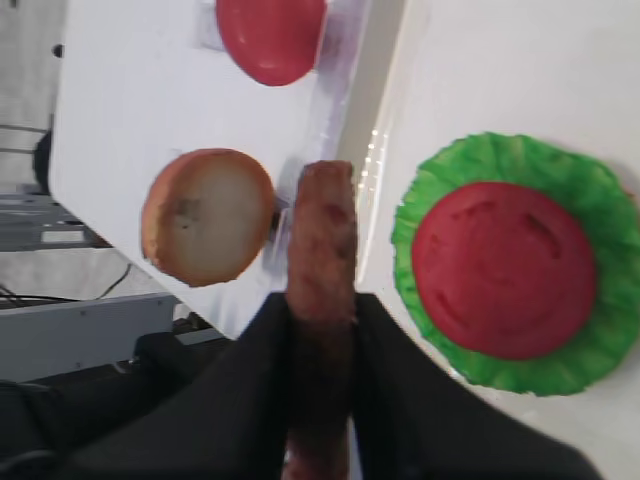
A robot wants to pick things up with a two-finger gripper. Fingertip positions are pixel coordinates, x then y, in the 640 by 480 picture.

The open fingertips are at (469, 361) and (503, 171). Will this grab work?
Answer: Yes

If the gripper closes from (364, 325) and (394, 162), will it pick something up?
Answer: No

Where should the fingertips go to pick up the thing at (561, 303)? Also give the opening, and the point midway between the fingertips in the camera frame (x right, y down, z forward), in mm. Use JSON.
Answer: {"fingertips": [[492, 172], [497, 368]], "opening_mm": 90, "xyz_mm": [79, 20, 226]}

